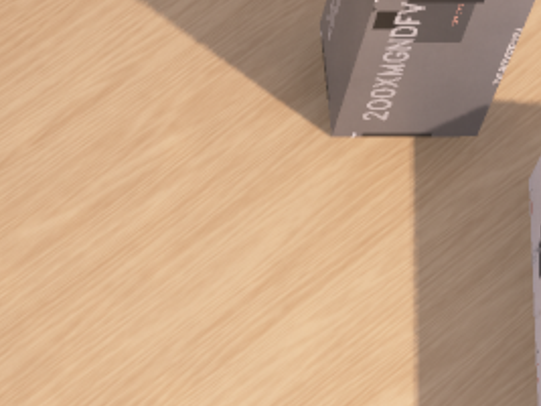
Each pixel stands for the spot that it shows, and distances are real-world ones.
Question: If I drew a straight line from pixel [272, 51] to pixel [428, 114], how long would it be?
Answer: around 0.090 meters

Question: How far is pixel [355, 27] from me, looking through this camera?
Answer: around 1.104 meters

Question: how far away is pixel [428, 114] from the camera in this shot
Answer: around 1.155 meters

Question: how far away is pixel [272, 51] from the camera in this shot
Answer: around 1.187 meters

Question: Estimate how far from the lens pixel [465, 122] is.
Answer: around 1.165 meters

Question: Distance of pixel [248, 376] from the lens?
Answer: around 1.099 meters

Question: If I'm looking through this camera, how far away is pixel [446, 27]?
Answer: around 1.084 meters

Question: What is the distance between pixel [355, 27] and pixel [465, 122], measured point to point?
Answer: around 0.094 meters

